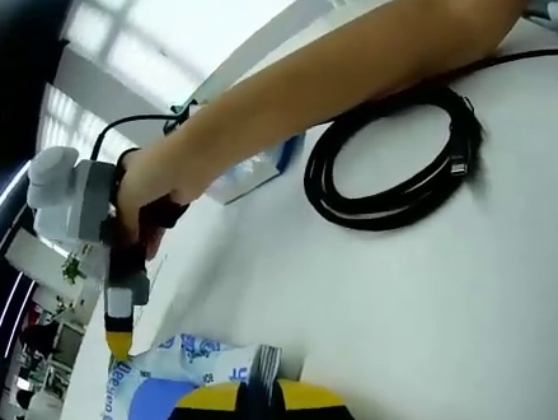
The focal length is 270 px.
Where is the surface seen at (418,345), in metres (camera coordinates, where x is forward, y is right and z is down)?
(0.089, 0.059, 0.052)

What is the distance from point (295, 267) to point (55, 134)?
4046mm

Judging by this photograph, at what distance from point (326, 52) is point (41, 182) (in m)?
0.223

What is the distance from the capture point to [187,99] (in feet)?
7.512

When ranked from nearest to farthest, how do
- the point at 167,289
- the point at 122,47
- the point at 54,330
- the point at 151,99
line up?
the point at 167,289
the point at 54,330
the point at 122,47
the point at 151,99

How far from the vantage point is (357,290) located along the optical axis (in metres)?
0.129

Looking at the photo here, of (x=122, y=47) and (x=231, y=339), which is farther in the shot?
(x=122, y=47)

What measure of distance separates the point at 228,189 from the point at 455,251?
0.816 ft

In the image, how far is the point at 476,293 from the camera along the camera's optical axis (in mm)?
85

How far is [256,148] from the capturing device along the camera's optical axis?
0.193 meters

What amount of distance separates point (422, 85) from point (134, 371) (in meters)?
0.348

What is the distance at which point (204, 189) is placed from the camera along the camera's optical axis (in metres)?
0.206

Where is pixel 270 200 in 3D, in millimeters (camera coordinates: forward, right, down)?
(253, -8, -9)

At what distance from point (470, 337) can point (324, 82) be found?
0.169m

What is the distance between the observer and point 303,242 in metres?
0.183

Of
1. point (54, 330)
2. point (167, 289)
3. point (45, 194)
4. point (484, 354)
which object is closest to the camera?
point (484, 354)

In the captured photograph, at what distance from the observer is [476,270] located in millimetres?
91

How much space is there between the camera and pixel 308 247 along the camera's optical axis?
0.175 metres

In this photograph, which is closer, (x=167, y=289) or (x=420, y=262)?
(x=420, y=262)

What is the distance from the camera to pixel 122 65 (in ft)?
6.592

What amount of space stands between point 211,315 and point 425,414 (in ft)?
0.585

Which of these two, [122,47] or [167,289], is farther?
[122,47]

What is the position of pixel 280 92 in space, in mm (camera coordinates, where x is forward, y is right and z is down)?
(171, 2, -80)
